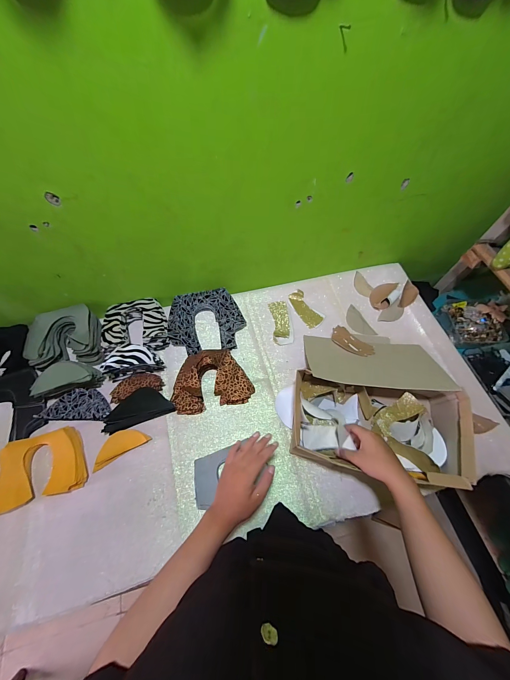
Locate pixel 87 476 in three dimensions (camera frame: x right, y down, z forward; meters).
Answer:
(-0.351, 0.286, 0.539)

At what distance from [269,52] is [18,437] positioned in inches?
33.07

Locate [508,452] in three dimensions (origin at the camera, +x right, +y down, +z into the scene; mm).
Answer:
(575, 255, 582)

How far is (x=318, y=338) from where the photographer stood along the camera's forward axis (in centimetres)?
70.6

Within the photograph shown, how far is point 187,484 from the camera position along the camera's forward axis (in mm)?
539

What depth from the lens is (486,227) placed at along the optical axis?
31.32 inches

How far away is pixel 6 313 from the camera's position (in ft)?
2.13

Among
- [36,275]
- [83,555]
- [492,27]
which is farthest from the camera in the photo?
[36,275]

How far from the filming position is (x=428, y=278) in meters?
0.97

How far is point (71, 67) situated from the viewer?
325 millimetres

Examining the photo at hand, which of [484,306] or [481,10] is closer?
[481,10]

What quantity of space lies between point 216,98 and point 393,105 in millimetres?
306

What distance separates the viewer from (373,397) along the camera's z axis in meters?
0.63

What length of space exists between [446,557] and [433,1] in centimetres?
75.0

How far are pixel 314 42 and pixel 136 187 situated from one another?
1.142ft

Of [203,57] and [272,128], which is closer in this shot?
[203,57]

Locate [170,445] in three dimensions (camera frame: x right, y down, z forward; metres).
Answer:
(-0.190, 0.237, 0.577)

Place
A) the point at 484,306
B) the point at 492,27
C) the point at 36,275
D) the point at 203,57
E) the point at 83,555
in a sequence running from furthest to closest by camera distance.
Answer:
the point at 484,306, the point at 36,275, the point at 83,555, the point at 492,27, the point at 203,57

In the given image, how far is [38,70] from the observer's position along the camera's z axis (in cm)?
31.8

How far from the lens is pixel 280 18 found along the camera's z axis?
32.6 centimetres

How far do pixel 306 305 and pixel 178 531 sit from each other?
619 millimetres

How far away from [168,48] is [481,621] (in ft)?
2.61

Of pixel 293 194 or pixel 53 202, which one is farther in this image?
pixel 293 194
